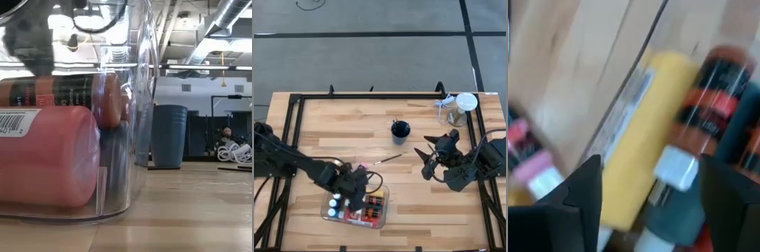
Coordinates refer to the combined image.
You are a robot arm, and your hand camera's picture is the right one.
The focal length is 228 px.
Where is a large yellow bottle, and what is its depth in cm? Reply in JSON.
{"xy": [640, 133], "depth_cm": 16.6}
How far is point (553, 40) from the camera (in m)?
0.215
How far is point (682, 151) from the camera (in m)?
0.142
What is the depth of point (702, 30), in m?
0.228
